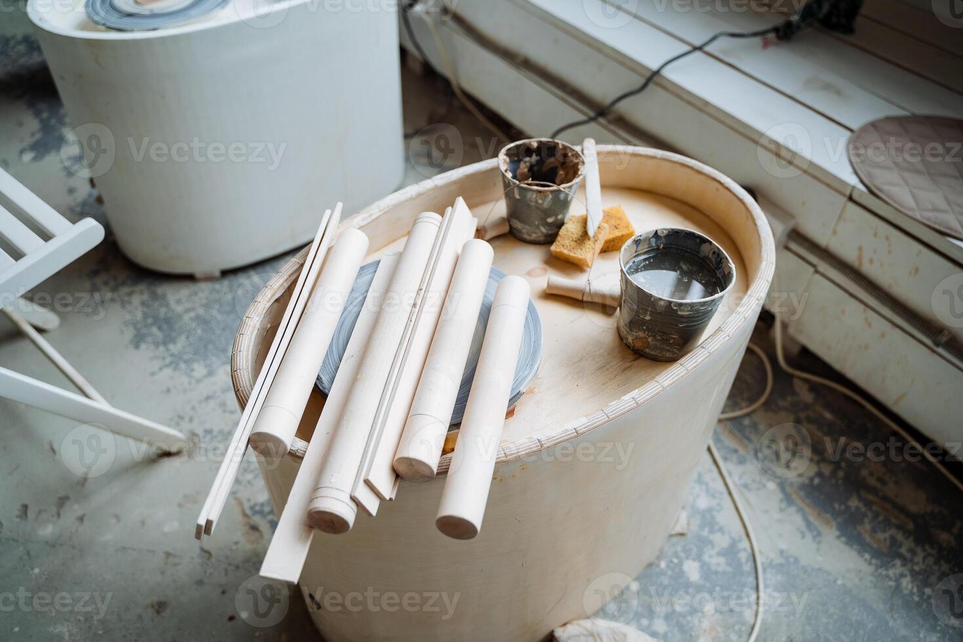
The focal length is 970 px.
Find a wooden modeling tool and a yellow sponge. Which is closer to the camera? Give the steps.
Wooden modeling tool: at (266, 373), depth ≈ 95.4 cm
Yellow sponge: at (579, 242), depth ≈ 118.7 cm
Compare the depths: 95.4 < 118.7
Closer: wooden modeling tool
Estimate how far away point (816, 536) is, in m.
1.44
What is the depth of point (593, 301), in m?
1.14
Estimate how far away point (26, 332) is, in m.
1.64
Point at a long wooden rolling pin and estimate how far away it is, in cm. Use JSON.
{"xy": [371, 385], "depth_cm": 94.0}
